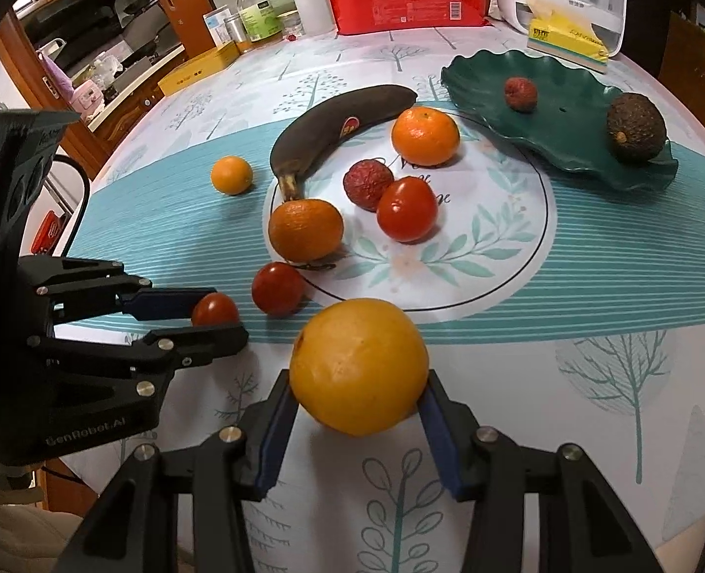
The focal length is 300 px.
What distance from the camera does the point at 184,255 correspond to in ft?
0.674

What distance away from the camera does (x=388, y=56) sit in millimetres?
319

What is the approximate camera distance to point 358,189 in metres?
0.167

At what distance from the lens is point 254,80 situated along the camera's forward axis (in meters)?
0.368

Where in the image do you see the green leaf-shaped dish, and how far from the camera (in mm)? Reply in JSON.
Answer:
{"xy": [553, 121], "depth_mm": 192}

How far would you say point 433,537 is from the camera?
0.309ft

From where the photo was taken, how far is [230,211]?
8.50 inches

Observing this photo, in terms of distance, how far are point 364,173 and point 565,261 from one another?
12.8cm

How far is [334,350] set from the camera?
92mm

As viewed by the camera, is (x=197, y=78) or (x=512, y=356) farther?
(x=197, y=78)

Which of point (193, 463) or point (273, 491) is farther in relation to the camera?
point (273, 491)

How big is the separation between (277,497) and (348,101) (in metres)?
0.269

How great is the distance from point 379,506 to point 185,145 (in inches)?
15.95

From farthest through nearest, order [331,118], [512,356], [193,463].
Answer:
1. [331,118]
2. [512,356]
3. [193,463]

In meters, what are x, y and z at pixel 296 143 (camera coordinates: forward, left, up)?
(0.200, 0.041, 0.104)

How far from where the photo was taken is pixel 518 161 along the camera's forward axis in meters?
0.184

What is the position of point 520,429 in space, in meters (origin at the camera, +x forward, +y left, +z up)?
(0.110, -0.076, -0.064)

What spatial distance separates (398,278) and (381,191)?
0.051m
